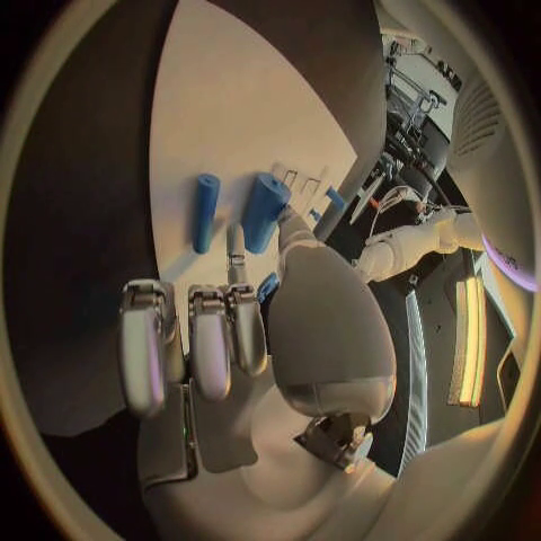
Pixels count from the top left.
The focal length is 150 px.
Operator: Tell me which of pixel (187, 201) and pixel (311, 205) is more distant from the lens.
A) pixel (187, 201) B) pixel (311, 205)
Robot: B
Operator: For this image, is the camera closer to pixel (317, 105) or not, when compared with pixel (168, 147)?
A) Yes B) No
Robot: B
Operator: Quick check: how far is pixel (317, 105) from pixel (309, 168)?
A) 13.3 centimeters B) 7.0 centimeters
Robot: B
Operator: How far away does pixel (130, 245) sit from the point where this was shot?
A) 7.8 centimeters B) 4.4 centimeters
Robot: A
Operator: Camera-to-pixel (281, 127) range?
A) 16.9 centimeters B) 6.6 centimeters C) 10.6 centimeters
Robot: C
